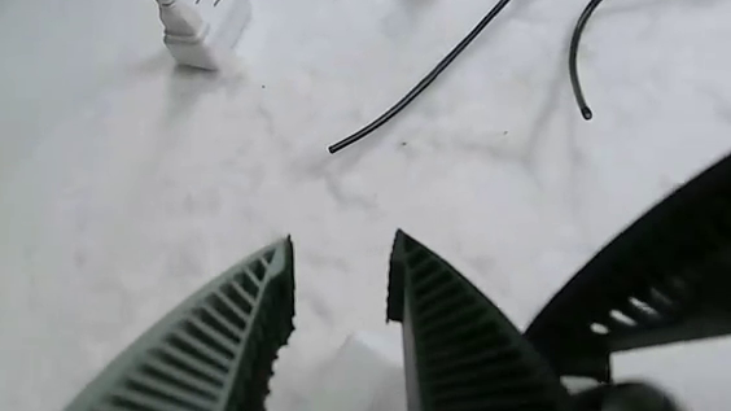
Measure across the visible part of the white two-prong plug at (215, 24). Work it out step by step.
Physical size: about 3.7 cm
Edge pixels: (163, 24), (245, 24)
Apparent size = 245 - 163 = 82 px
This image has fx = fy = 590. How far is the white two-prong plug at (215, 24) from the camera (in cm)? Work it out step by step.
Distance = focal length * physical size / apparent size = 590 * 3.7 / 82 = 26.6 cm
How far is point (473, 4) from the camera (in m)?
0.250
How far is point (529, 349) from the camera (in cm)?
9.0
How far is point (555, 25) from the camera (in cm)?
23.8
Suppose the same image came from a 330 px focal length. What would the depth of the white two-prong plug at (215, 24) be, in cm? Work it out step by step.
Distance = focal length * physical size / apparent size = 330 * 3.7 / 82 = 14.9 cm
